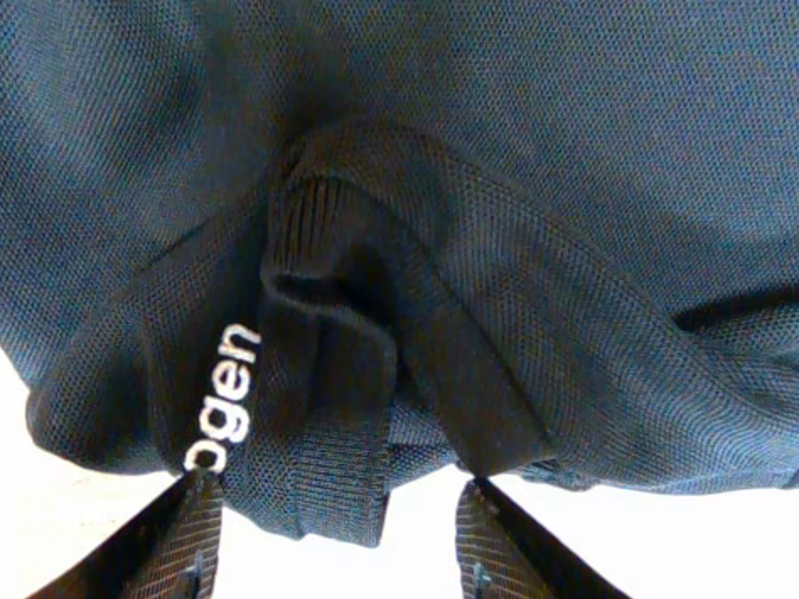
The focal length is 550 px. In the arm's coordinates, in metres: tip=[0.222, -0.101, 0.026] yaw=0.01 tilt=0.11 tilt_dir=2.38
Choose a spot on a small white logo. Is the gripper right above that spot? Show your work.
Small white logo: pixel (230, 378)
Going straight down, the gripper lands at: (339, 484)
Gap right in the picture ≈ -0.022 m
Gap up in the picture ≈ 0.016 m
Picture right, in the arm's axes = (cos(yaw), sin(yaw)) = (cos(0.01), sin(0.01)) = (1.000, 0.010)
Picture up, in the arm's axes = (-sin(yaw), cos(yaw)) = (-0.010, 1.000)
Move = gap right × picture right + gap up × picture up = -0.022 × (1.000, 0.010) + 0.016 × (-0.010, 1.000) = (-0.022, 0.016) m
Target = tip + move = (0.222, -0.101) + (-0.022, 0.016) = (0.200, -0.085) m
Distance to move = √((-0.022)² + 0.016²) = 0.027 m
Lined up (within 0.02 m)? 0.027 ≥ 0.02, so no
